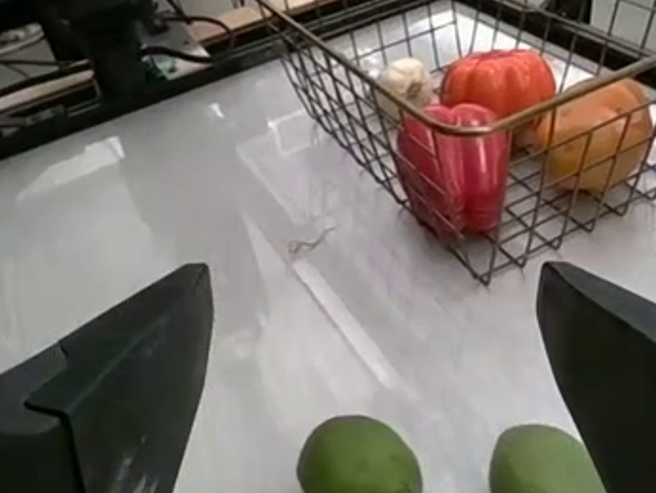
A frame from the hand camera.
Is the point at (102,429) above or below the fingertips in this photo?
The point at (102,429) appears below the fingertips in the photo.

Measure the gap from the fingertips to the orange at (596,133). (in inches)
The fingertips are 12.0 inches from the orange at (596,133).

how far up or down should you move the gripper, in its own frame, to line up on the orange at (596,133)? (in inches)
For the arm to point straight at the orange at (596,133), its up/down shift in the gripper's frame is 1.7 inches down.

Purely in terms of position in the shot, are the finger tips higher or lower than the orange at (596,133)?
In the shot, the finger tips appear lower than the orange at (596,133).

